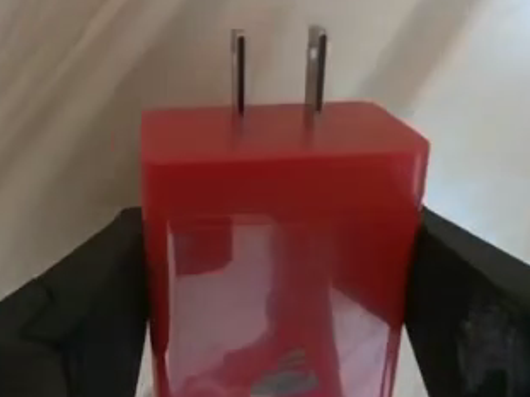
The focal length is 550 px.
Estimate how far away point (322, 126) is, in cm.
9.6
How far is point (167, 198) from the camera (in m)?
0.081
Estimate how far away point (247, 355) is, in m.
0.091
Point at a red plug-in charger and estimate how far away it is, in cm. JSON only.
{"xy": [285, 183], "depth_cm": 8.2}
